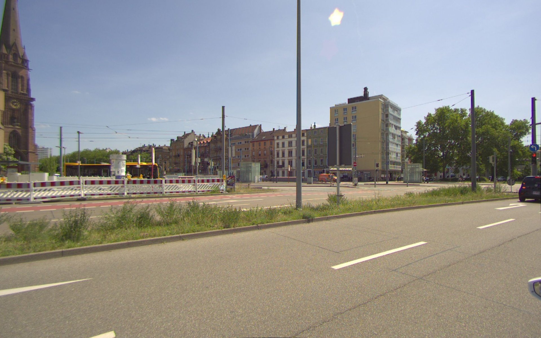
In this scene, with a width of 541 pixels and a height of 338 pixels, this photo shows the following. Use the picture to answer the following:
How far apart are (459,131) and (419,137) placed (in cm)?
986

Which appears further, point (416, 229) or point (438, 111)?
point (438, 111)

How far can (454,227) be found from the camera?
7.51 m

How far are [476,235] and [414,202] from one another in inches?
234

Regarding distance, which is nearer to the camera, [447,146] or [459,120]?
[459,120]

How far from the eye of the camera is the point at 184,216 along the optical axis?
8.04 m

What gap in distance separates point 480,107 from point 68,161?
93.8 metres

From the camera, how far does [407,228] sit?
7271mm

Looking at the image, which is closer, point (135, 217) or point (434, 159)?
point (135, 217)

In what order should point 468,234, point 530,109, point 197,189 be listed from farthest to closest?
point 530,109 > point 197,189 > point 468,234

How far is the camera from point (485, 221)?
8.39 meters

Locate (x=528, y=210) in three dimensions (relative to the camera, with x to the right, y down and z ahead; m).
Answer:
(10.05, 1.51, 10.91)

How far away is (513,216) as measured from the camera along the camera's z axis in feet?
30.8

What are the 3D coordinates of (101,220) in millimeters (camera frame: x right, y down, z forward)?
(-4413, 1217, 7140)

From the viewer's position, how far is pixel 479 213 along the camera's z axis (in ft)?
33.1

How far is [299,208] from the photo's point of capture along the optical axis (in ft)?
31.3

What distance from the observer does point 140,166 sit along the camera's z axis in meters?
39.1

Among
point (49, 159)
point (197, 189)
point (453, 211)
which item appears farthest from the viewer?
point (49, 159)

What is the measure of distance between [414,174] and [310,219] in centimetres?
6232

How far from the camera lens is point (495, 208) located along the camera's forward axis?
11591mm

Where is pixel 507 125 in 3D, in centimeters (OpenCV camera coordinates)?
(6637, -1244, 7844)

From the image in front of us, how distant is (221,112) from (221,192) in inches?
315

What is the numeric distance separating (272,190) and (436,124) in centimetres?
7353
